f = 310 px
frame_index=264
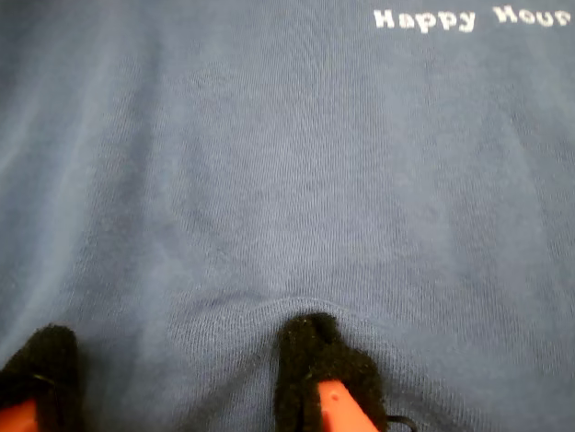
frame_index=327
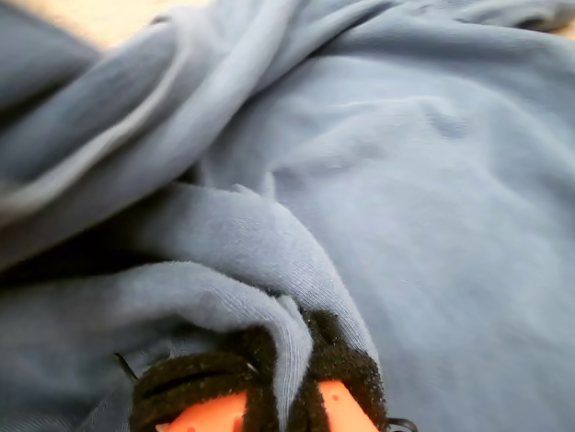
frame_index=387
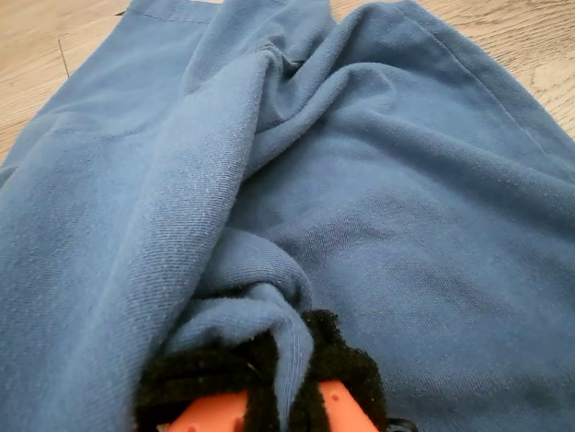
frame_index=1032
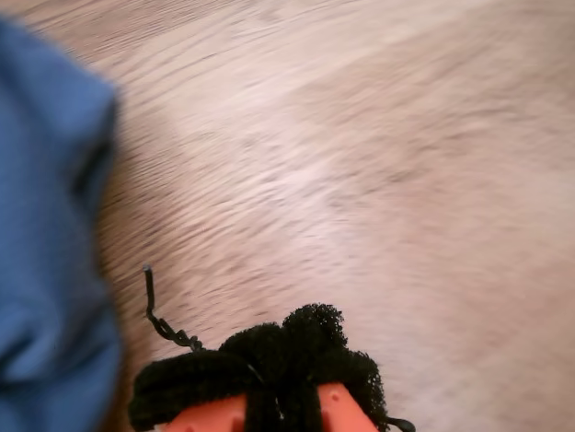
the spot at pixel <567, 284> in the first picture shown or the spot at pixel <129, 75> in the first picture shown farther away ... the spot at pixel <129, 75> in the first picture shown
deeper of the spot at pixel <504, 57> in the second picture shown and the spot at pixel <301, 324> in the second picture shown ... the spot at pixel <504, 57> in the second picture shown
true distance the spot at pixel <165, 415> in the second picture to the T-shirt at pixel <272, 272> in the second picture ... 5.1cm
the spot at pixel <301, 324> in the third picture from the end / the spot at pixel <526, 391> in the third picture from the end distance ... 8.2cm
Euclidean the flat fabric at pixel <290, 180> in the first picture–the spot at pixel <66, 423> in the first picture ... 9.2cm
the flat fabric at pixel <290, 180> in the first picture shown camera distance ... 11.0cm
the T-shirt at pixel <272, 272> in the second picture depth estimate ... 10.8cm
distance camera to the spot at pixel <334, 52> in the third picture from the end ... 18.9cm
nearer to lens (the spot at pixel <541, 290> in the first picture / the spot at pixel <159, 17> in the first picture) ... the spot at pixel <541, 290> in the first picture
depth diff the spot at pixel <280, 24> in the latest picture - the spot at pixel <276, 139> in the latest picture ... 2.7cm
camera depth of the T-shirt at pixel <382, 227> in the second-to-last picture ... 13.4cm
